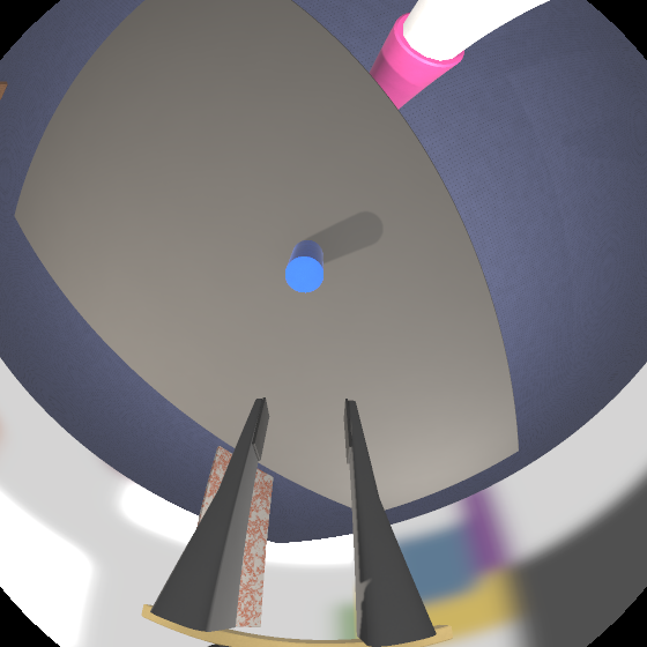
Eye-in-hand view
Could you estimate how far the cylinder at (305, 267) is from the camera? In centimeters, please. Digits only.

24.5

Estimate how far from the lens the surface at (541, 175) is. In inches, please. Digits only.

35.4

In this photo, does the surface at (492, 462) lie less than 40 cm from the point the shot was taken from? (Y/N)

N.

